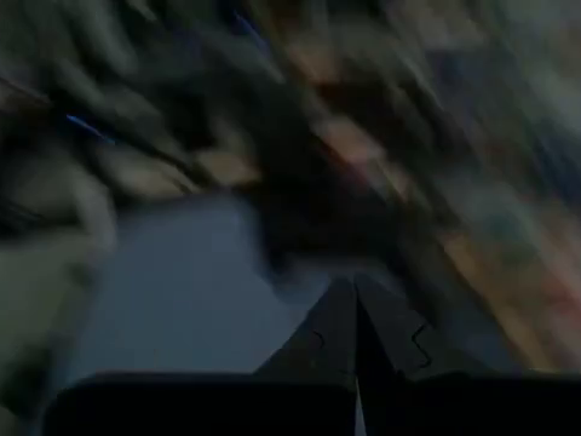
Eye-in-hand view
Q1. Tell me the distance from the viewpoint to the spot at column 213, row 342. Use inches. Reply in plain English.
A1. The image puts the spot at column 213, row 342 at a depth of 21.7 in.

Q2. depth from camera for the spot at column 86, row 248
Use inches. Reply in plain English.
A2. In this image, the depth of the spot at column 86, row 248 is roughly 32.8 in.

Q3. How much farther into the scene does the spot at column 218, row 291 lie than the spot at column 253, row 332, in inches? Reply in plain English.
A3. Compared with the spot at column 253, row 332, the spot at column 218, row 291 is farther from the lens by 3.4 in.

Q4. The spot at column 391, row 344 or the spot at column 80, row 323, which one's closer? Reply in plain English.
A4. Between the spot at column 80, row 323 and the spot at column 391, row 344, the one closer to the camera is the spot at column 391, row 344.

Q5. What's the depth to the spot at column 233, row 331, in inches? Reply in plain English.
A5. The distance from the camera to the spot at column 233, row 331 comes out to 22.1 in.

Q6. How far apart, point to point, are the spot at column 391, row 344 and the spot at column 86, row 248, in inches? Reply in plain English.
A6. Going straight from the spot at column 391, row 344 to the spot at column 86, row 248 covers 34.7 in.

